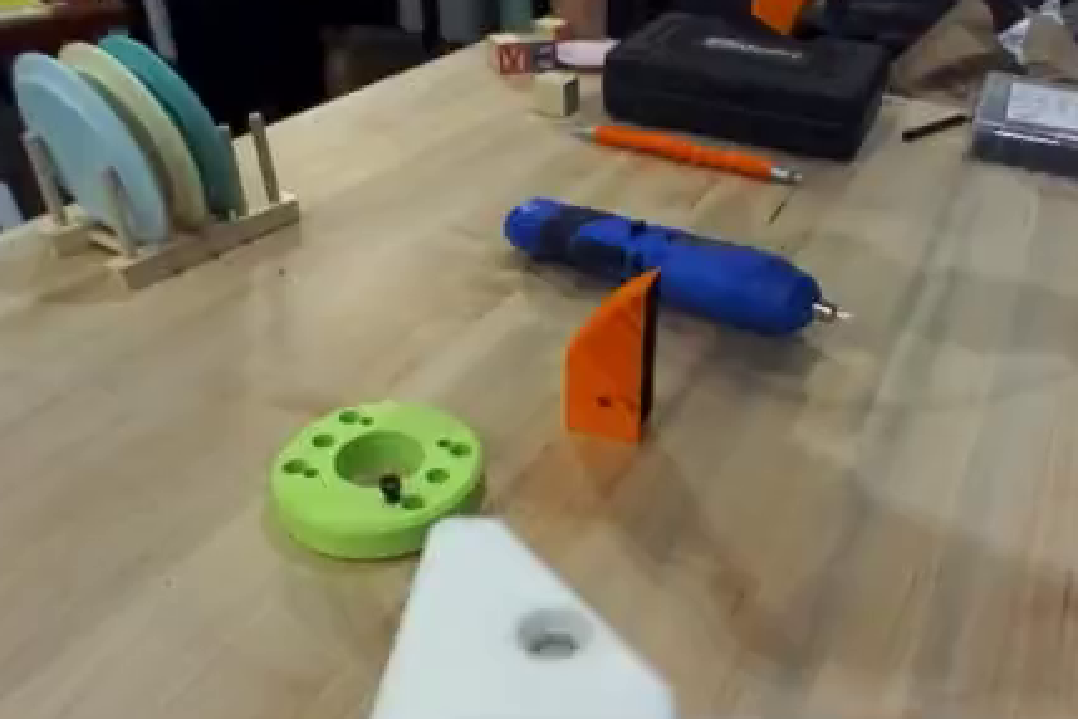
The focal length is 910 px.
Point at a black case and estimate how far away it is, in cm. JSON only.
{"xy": [707, 79], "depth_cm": 77.3}
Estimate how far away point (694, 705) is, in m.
0.333
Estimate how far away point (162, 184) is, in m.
0.526
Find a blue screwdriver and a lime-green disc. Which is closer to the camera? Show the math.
Blue screwdriver: at (727, 282), depth ≈ 52.1 cm
Lime-green disc: at (370, 511), depth ≈ 37.4 cm
Comparison: 37.4 < 52.1
Closer: lime-green disc
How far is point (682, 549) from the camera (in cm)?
39.6
